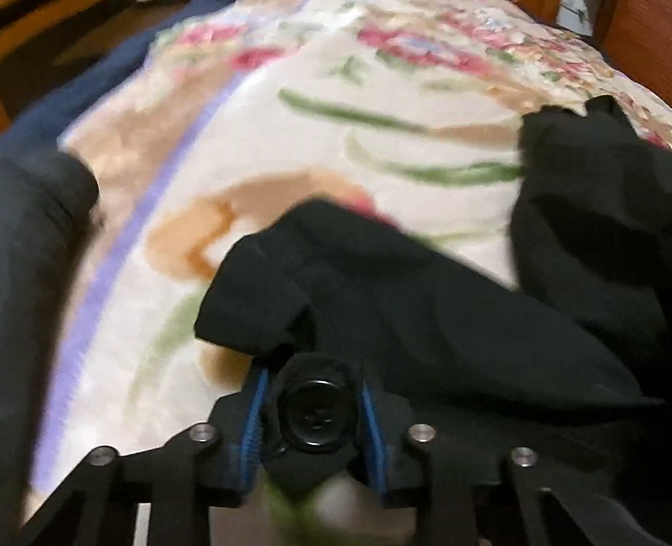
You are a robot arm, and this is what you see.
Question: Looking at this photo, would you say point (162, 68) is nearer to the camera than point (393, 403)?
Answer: Nope

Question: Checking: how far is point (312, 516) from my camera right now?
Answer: 9.1 centimetres

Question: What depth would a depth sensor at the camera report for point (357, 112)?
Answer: 22.7 centimetres

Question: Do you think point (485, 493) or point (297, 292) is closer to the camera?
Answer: Point (485, 493)

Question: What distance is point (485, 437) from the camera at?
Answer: 10.9 centimetres

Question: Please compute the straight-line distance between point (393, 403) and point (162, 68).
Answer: 38.1 centimetres

